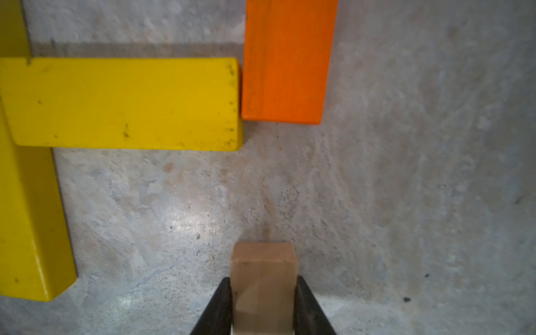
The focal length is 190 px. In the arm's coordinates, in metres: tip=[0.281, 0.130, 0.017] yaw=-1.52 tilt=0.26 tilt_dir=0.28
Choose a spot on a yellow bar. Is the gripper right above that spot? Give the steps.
Yellow bar: pixel (84, 102)
Going straight down, the gripper lands at: (261, 285)
Gap right in the picture ≈ -0.067 m
Gap up in the picture ≈ 0.081 m
Picture right, in the arm's axes = (cos(yaw), sin(yaw)) = (cos(-1.52), sin(-1.52)) = (0.051, -0.999)
Picture up, in the arm's axes = (-sin(yaw), cos(yaw)) = (0.999, 0.051)
Move = gap right × picture right + gap up × picture up = -0.067 × (0.051, -0.999) + 0.081 × (0.999, 0.051) = (0.078, 0.071) m
Goal = tip + move = (0.281, 0.130) + (0.078, 0.071) = (0.359, 0.201) m
Distance to move = √(0.078² + 0.071²) = 0.105 m
Lined up (within 0.02 m)? 0.105 ≥ 0.02, so no
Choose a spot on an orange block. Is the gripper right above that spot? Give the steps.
Orange block: pixel (289, 27)
Going straight down, the gripper lands at: (261, 285)
Gap right in the picture ≈ 0.009 m
Gap up in the picture ≈ 0.102 m
Picture right, in the arm's axes = (cos(yaw), sin(yaw)) = (cos(-1.52), sin(-1.52)) = (0.051, -0.999)
Picture up, in the arm's axes = (-sin(yaw), cos(yaw)) = (0.999, 0.051)
Move = gap right × picture right + gap up × picture up = 0.009 × (0.051, -0.999) + 0.102 × (0.999, 0.051) = (0.102, -0.004) m
Goal = tip + move = (0.281, 0.130) + (0.102, -0.004) = (0.383, 0.126) m
Distance to move = √(0.102² + (-0.004)²) = 0.102 m
Lined up (within 0.02 m)? 0.102 ≥ 0.02, so no
